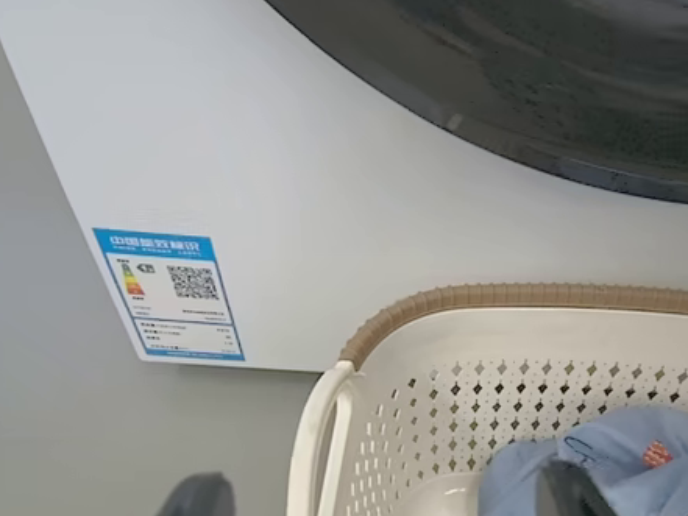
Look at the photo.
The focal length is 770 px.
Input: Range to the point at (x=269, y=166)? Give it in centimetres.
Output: 37.4 centimetres from the camera.
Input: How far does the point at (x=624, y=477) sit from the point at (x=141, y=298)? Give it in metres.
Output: Straight line: 0.286 metres.
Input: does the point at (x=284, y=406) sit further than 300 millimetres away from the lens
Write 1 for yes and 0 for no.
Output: 1
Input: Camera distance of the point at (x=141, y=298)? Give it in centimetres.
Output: Looks like 46.0 centimetres.
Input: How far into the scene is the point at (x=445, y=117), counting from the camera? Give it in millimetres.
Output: Roughly 306 millimetres.
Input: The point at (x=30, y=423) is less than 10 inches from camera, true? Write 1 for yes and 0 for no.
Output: 0
